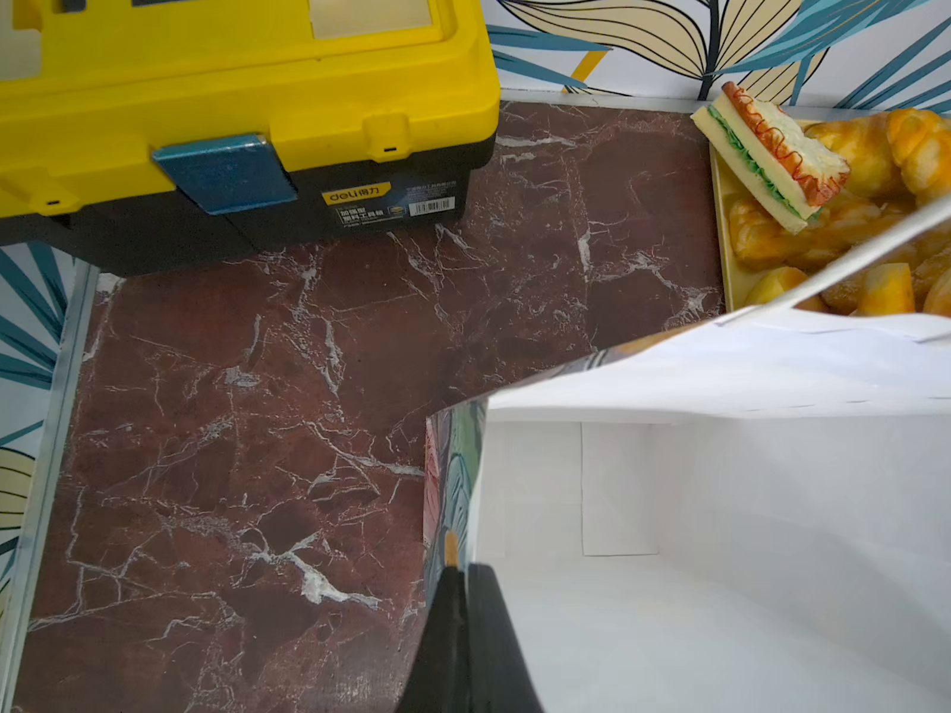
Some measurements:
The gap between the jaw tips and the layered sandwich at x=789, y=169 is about 443 mm.
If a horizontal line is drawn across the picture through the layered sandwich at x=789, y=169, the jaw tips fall below it.
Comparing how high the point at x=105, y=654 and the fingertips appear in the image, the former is lower.
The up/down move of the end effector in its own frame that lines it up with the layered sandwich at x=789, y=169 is 65 mm up.
